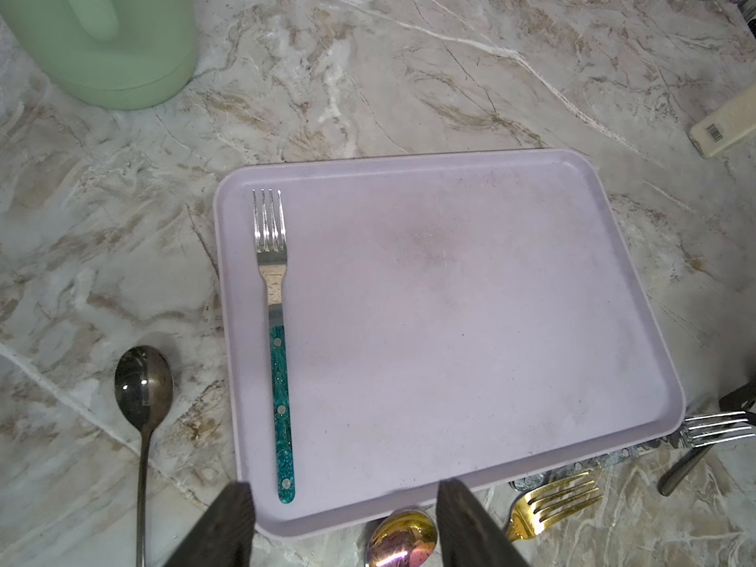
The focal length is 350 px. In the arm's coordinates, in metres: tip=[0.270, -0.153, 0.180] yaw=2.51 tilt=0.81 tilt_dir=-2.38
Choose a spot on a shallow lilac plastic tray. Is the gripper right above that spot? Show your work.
Shallow lilac plastic tray: pixel (476, 355)
Spot straight below the gripper: (306, 451)
Offset right in the picture ≈ 0.139 m
Offset up in the picture ≈ 0.069 m
Picture right, in the arm's axes = (cos(yaw), sin(yaw)) = (cos(2.51), sin(2.51)) = (-0.807, 0.590)
Picture up, in the arm's axes = (-sin(yaw), cos(yaw)) = (-0.590, -0.807)
Move = offset right × picture right + offset up × picture up = 0.139 × (-0.807, 0.590) + 0.069 × (-0.590, -0.807) = (-0.153, 0.026) m
Goal = tip + move = (0.270, -0.153) + (-0.153, 0.026) = (0.117, -0.127) m
Distance to move = √((-0.153)² + 0.026²) = 0.155 m
Lined up (within 0.02 m)? 0.155 ≥ 0.02, so no
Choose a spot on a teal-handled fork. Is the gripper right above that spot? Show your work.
Teal-handled fork: pixel (270, 221)
Spot straight below the gripper: (306, 451)
Offset right in the picture ≈ -0.037 m
Offset up in the picture ≈ 0.167 m
Picture right, in the arm's axes = (cos(yaw), sin(yaw)) = (cos(2.51), sin(2.51)) = (-0.807, 0.590)
Picture up, in the arm's axes = (-sin(yaw), cos(yaw)) = (-0.590, -0.807)
Move = offset right × picture right + offset up × picture up = -0.037 × (-0.807, 0.590) + 0.167 × (-0.590, -0.807) = (-0.069, -0.157) m
Goal = tip + move = (0.270, -0.153) + (-0.069, -0.157) = (0.201, -0.310) m
Distance to move = √((-0.069)² + (-0.157)²) = 0.171 m
Lined up (within 0.02 m)? 0.171 ≥ 0.02, so no
